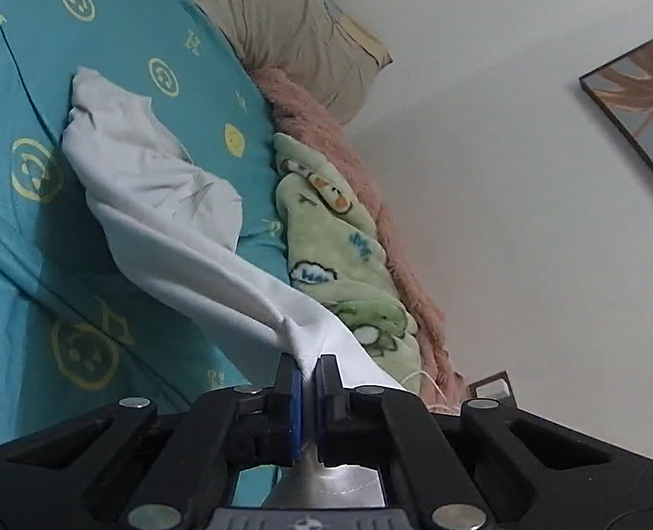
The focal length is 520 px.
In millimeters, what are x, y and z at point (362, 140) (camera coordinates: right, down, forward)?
(119, -404, 1652)

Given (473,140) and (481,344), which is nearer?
(481,344)

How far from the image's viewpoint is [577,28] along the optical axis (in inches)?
54.09

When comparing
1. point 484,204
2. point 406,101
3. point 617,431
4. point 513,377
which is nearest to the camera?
point 617,431

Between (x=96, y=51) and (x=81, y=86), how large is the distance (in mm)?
134

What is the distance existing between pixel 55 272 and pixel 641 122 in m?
1.28

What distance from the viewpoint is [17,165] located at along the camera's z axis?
0.43 m

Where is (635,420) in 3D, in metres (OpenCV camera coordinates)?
(0.581, 0.296, 0.819)

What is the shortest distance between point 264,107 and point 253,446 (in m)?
1.13

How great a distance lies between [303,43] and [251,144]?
14.12 inches

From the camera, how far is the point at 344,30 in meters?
1.26

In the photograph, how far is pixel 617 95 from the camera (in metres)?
1.16

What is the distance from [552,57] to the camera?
137.7 cm

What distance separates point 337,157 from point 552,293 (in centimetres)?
54.9

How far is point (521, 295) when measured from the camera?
1.09 m

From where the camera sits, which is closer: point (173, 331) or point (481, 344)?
point (173, 331)

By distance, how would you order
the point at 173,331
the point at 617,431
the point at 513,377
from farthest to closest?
the point at 513,377 > the point at 617,431 > the point at 173,331

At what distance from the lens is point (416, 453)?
0.265 feet

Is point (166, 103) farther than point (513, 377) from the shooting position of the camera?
No

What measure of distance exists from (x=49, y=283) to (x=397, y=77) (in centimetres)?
135.6

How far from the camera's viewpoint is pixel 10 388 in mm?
341

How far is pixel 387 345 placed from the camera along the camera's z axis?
2.738ft

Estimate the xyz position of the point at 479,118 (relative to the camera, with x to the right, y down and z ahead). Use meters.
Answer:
(0.446, -0.422, 1.425)
